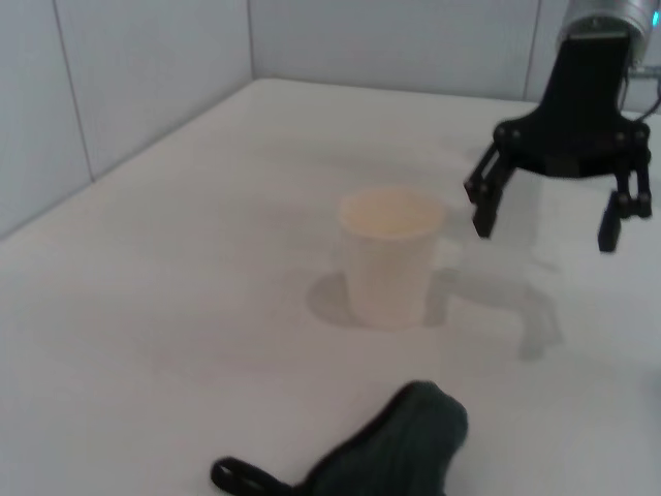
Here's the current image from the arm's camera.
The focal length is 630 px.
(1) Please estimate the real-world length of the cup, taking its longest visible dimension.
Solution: 0.098 metres.
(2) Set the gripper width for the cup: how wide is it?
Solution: 0.060 metres.
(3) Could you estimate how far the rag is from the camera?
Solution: 0.319 metres.
